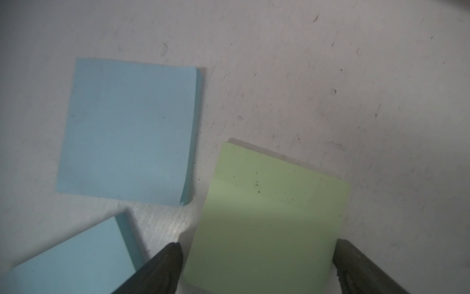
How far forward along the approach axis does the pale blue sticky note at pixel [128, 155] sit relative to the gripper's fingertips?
0.026 m.

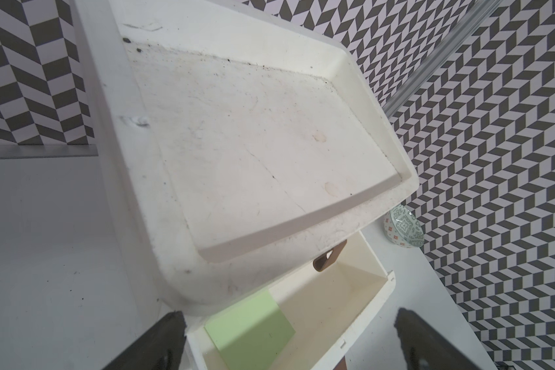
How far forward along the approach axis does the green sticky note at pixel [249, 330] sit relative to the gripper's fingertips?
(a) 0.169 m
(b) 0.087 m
b

